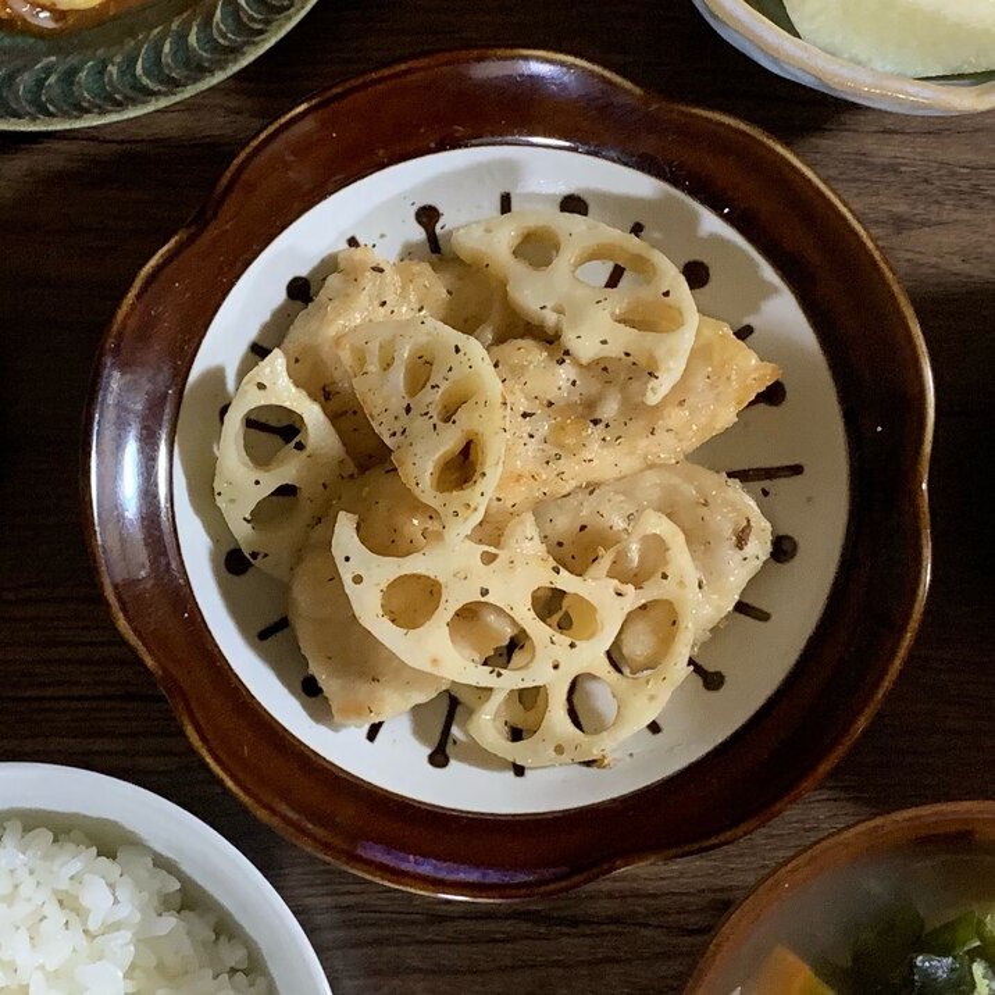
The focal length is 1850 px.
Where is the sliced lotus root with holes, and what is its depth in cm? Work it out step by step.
Position in the image: (480, 610)
Edges: (343, 580), (616, 635)
Span in the image = √((616 - 343)² + (635 - 580)²) = 278 px
Physical span ≈ 6.2 cm
Distance from the camera = focal length · physical span / span in the image = 1850 · 6.2 / 278 = 41.3 cm
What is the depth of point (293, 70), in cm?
44.5
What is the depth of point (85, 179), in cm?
44.5
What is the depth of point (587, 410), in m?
0.422
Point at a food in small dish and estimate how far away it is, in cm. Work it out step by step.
Position in the image: (502, 482)
Edges: (456, 232), (569, 762)
Span in the image = √((569 - 456)² + (762 - 232)²) = 542 px
Physical span ≈ 12.3 cm
Distance from the camera = focal length · physical span / span in the image = 1850 · 12.3 / 542 = 42.0 cm
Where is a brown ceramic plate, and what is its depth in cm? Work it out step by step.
Position in the image: (774, 448)
Edges: (100, 378), (927, 559)
Span in the image = √((927 - 100)² + (559 - 378)²) = 847 px
Physical span ≈ 19.5 cm
Distance from the camera = focal length · physical span / span in the image = 1850 · 19.5 / 847 = 42.6 cm
